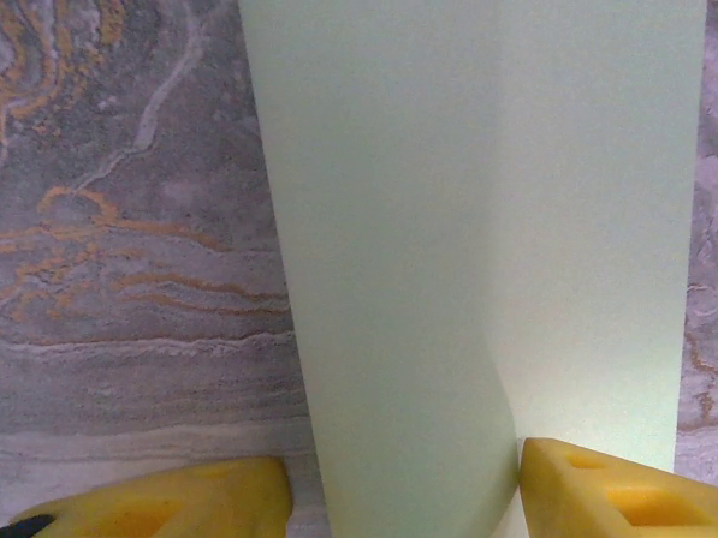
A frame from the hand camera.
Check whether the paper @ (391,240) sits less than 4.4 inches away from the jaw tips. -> yes
